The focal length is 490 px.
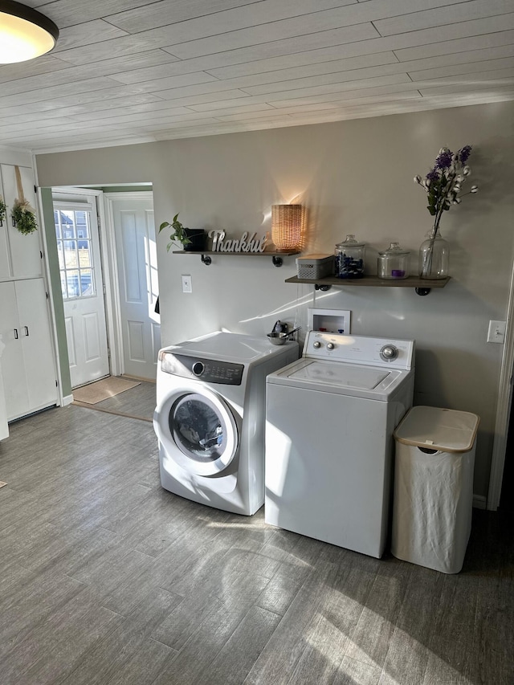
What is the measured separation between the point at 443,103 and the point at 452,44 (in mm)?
903

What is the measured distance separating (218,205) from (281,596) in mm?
2362

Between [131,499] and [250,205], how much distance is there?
198 cm

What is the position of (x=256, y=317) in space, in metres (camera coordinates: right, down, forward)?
(0.00, -0.17, 3.29)

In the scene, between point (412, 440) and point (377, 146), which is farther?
point (377, 146)

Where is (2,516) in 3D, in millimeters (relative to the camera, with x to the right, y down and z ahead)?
(-1445, 988, 2768)

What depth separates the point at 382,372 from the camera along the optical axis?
2.60 metres

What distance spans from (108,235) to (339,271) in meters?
3.03

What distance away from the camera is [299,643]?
74.7 inches

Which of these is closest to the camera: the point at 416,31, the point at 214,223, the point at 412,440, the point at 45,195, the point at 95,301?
the point at 416,31

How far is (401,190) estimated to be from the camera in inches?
105

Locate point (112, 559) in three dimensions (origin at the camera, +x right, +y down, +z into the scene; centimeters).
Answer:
(-71, 106, 240)

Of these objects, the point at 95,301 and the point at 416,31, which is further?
the point at 95,301

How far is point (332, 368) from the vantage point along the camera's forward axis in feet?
8.83

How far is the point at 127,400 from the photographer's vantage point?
458cm

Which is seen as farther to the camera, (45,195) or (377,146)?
(45,195)

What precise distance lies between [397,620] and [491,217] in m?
1.95

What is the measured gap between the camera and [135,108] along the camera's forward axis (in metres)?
2.50

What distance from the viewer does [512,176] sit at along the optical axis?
241 cm

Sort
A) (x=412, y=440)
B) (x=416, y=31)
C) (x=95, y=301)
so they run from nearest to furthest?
(x=416, y=31) → (x=412, y=440) → (x=95, y=301)

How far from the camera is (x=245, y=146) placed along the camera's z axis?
3096 mm

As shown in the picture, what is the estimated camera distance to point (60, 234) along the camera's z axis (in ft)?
15.0

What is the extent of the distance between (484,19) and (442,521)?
6.32ft
